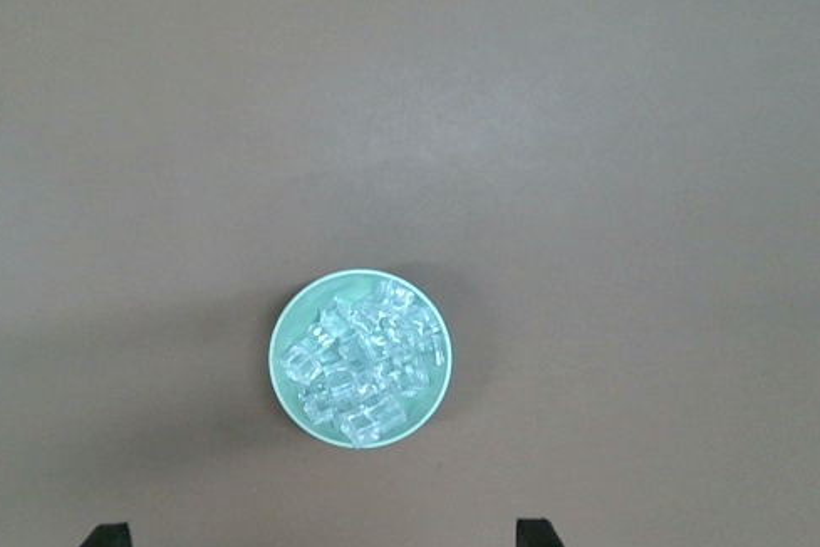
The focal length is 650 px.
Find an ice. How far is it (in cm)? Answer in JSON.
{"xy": [364, 359], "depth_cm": 48.4}
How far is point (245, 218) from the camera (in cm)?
50.9
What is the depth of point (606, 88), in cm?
49.6
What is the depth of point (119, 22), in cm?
48.7
